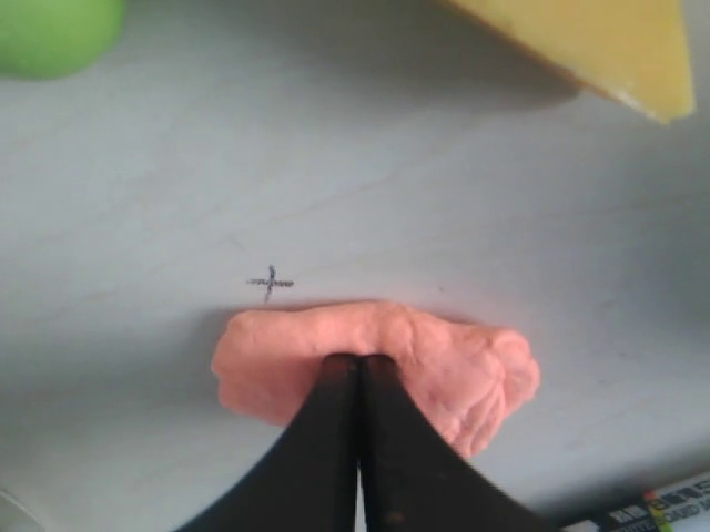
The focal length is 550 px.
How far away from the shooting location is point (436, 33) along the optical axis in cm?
9.2

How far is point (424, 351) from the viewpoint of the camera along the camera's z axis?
111 millimetres

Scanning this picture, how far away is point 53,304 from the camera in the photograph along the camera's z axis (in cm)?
11.9

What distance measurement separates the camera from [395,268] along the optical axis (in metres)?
0.112

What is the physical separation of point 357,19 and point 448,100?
21 millimetres

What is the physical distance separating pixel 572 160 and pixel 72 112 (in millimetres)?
92

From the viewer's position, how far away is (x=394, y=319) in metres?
0.111

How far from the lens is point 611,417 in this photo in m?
0.128

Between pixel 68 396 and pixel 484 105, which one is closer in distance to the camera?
pixel 484 105

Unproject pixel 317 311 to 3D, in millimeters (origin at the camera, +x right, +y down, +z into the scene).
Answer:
(-7, 14, 113)

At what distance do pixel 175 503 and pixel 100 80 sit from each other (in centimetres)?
10.9

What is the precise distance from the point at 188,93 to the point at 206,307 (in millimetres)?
45

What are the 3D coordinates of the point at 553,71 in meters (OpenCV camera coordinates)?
(0.033, -0.029, 0.092)

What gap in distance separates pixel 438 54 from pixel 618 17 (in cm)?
3.5

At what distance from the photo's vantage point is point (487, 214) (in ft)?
0.348

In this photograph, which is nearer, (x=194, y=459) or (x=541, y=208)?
(x=541, y=208)

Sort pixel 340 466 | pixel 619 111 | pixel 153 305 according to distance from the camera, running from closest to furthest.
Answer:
1. pixel 340 466
2. pixel 619 111
3. pixel 153 305

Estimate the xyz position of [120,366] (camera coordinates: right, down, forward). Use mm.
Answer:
(-53, 28, 126)

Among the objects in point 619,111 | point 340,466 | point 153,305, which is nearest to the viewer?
point 340,466

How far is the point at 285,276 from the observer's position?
114 mm

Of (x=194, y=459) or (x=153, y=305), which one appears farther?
(x=194, y=459)

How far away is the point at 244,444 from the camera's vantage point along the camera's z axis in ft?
0.446
